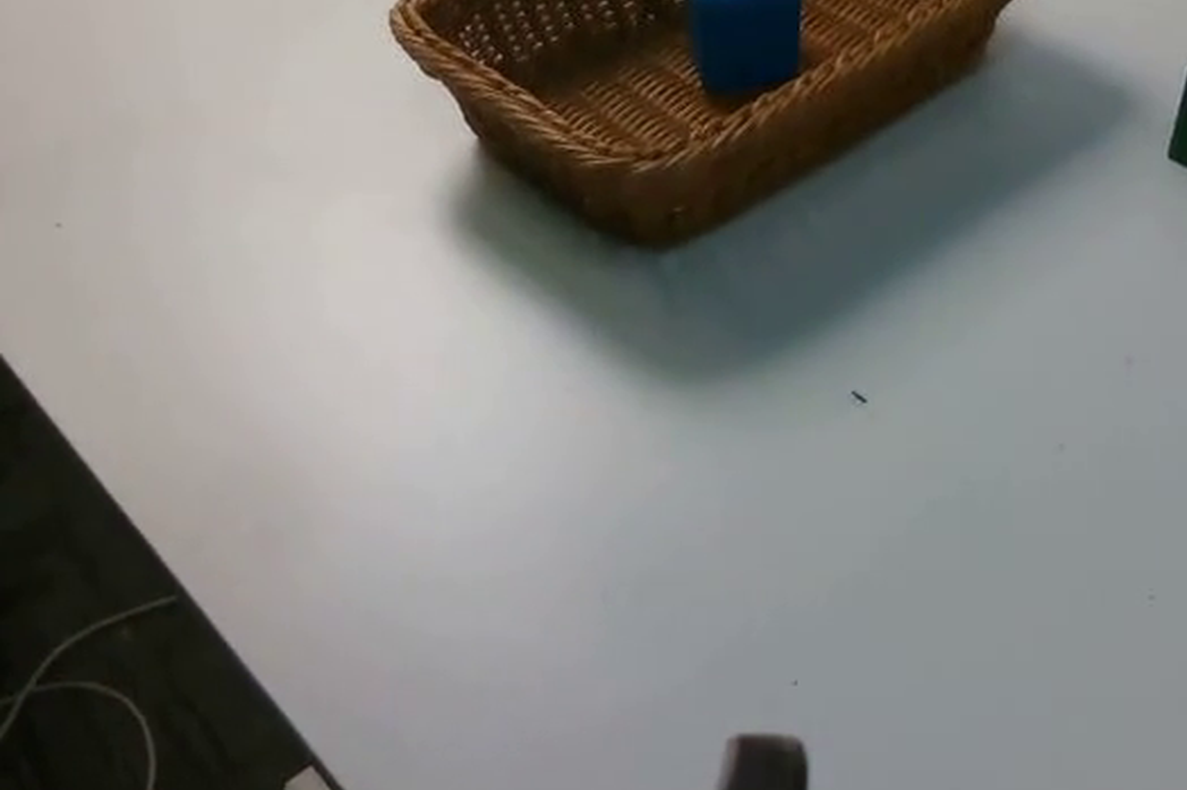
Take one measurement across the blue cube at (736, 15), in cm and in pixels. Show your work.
True size: about 5.5 cm
Opposite edges: (689, 21), (801, 8)
Size in the image = sqrt((801 - 689)^2 + (21 - 8)^2) = 113 px
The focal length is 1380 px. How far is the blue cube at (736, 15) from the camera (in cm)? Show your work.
Distance from the camera = focal length * true size / size in the image = 1380 * 5.5 / 113 = 67.2 cm
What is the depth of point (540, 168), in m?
0.634
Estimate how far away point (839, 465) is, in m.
0.535
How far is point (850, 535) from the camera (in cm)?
51.0
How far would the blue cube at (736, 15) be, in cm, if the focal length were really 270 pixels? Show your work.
Distance from the camera = focal length * true size / size in the image = 270 * 5.5 / 113 = 13.1 cm
